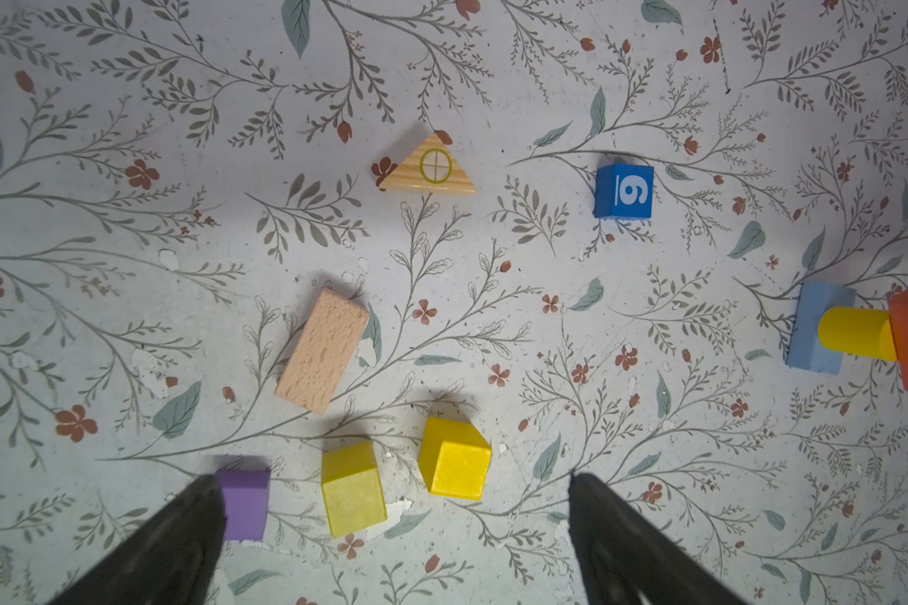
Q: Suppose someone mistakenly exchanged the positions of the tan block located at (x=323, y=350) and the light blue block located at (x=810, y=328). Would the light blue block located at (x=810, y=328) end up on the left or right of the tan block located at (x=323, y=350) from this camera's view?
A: left
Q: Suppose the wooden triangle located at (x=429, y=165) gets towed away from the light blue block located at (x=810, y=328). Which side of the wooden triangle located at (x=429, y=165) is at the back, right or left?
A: right
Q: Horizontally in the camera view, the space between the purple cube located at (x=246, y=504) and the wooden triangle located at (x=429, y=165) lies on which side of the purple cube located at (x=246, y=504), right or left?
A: right
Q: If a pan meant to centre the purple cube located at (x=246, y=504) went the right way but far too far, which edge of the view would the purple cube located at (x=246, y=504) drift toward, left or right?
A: right
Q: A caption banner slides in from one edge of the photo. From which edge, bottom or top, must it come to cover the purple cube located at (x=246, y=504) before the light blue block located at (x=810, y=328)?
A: bottom
